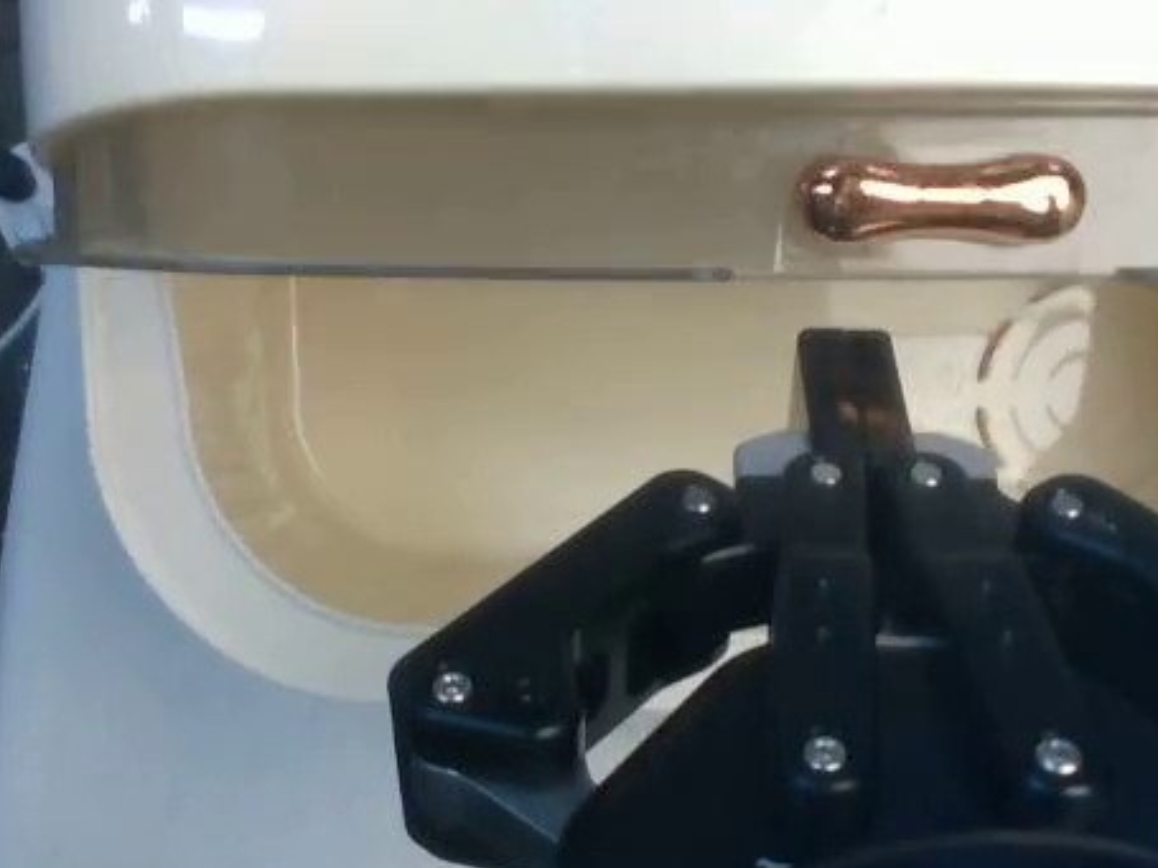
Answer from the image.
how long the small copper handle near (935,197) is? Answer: 1.9 inches
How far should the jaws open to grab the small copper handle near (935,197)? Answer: 0.5 inches
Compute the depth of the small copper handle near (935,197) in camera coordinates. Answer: 9.9 inches
